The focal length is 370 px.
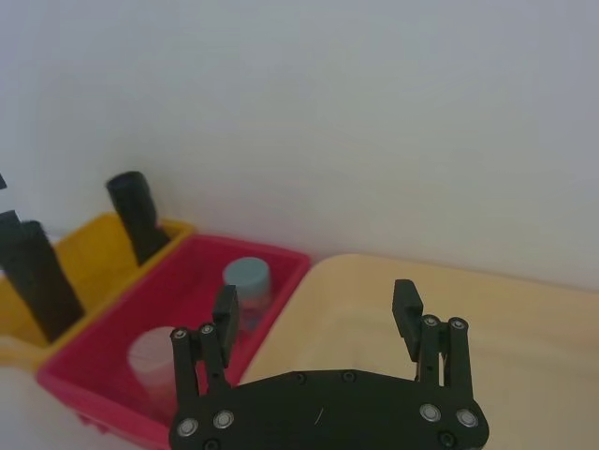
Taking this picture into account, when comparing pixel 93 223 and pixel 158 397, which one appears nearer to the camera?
pixel 158 397

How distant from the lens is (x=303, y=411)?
4.12 inches

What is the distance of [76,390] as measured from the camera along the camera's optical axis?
304mm

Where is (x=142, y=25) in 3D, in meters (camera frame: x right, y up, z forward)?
(-0.171, 0.215, 0.393)

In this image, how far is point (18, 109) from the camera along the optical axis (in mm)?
537

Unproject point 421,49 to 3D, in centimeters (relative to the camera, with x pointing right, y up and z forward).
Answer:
(9.9, 14.5, 30.1)

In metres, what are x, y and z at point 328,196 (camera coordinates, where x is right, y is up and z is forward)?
(0.032, 0.033, 0.425)

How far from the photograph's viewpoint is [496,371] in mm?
358

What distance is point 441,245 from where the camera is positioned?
15.52 inches

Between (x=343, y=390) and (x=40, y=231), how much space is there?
1.255 ft

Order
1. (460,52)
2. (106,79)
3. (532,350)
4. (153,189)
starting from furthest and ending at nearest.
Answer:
1. (153,189)
2. (106,79)
3. (532,350)
4. (460,52)

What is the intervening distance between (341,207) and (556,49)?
0.239m

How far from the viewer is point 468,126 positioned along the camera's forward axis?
318mm

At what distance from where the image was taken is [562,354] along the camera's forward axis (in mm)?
363

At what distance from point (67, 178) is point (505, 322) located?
645mm

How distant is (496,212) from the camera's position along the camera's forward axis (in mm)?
351

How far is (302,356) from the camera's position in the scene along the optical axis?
39.7cm

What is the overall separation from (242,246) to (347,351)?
0.181 meters

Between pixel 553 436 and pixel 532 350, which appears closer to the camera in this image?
pixel 553 436

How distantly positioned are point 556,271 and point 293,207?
284 mm

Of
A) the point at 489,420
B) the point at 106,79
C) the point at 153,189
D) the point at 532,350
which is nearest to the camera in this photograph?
the point at 489,420

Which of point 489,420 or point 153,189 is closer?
point 489,420

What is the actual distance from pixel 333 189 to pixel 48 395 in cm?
37.8
